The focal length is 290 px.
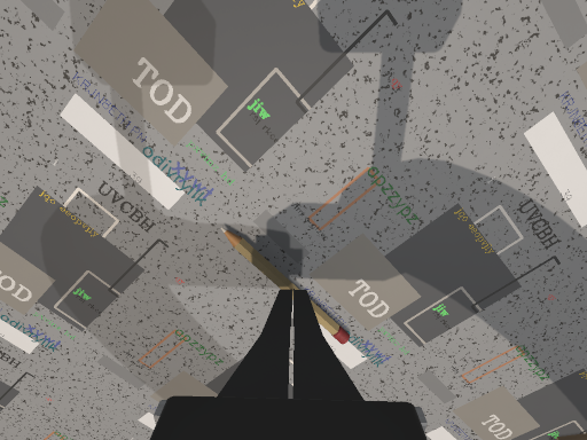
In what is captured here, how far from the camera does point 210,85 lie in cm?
14.9

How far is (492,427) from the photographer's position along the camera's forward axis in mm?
243

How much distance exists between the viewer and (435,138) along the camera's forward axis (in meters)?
0.16

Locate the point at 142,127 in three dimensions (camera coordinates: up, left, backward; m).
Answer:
(0.051, 0.083, -0.157)

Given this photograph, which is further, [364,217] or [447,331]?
[447,331]

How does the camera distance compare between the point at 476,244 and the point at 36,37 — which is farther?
the point at 476,244

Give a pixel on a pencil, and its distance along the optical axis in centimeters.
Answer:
(283, 283), 18.4 centimeters

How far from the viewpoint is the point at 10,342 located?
0.720ft

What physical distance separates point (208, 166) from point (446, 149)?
13.4 cm

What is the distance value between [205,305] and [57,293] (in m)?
0.10

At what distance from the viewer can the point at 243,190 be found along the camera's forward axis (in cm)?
17.0

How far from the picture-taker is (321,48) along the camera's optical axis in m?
0.14

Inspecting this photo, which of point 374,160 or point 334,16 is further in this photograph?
point 374,160

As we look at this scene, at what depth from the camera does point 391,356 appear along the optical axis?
0.708ft

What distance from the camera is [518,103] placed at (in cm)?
14.8

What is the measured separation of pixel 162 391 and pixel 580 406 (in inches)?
13.42

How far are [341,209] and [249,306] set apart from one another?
0.10 metres

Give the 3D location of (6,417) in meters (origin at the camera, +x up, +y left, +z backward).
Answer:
(-0.176, 0.255, -0.254)
